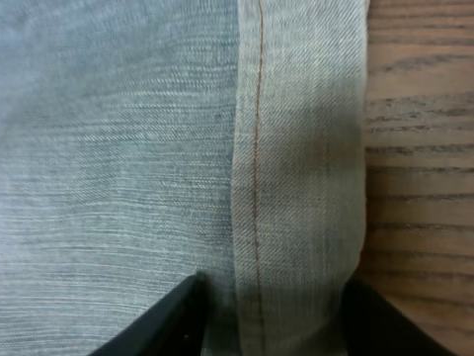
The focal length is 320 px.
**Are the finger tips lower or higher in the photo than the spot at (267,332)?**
Higher

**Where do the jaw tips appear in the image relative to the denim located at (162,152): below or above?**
Below

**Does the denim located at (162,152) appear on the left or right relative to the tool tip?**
Left

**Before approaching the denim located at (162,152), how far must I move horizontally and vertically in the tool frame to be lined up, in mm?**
46mm to the left / 25mm up

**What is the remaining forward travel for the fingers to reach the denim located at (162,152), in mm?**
52mm

